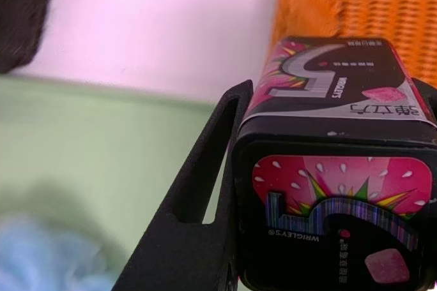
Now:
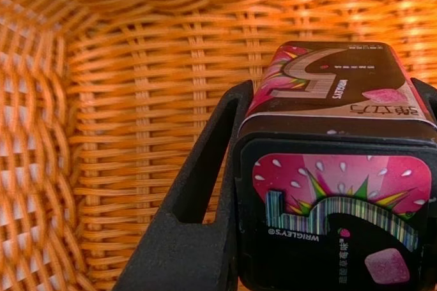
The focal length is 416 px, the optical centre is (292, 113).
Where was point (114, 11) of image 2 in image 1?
out of view
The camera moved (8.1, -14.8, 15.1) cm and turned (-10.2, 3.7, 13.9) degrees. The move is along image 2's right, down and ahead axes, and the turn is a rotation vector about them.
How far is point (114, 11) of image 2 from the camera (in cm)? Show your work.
Match in image 1: out of view, so can't triangulate
Depth: about 17.8 cm
